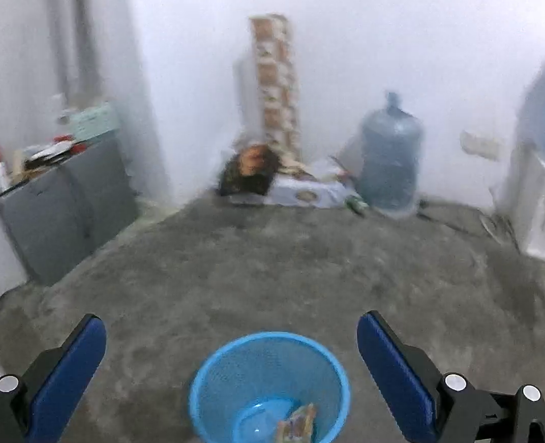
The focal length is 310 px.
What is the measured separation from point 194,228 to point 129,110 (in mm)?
574

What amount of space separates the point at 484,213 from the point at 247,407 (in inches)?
49.71

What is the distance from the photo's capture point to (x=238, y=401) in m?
0.59

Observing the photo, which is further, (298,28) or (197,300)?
(298,28)

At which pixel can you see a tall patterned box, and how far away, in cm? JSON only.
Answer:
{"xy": [275, 81], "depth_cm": 122.0}

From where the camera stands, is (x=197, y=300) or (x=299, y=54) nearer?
(x=197, y=300)

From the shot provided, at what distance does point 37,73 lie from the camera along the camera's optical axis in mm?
942

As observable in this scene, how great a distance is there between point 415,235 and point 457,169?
14.55 inches

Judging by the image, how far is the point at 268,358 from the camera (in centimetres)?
58.7

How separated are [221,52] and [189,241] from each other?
91.6 centimetres

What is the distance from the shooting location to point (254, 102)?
151.7 cm

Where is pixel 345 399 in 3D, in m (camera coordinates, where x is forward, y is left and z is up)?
(0.474, -0.134, -0.300)

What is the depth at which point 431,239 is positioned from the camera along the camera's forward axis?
1.12 m

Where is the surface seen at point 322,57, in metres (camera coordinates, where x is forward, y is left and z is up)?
(1.225, -0.230, 0.704)

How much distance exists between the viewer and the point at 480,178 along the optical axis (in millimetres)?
1150

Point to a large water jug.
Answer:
(391, 152)

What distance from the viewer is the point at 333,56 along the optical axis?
3.934 ft

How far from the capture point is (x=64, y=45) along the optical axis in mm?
1000

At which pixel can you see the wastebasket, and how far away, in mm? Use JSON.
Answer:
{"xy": [268, 343], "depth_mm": 572}

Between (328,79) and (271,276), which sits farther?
(328,79)
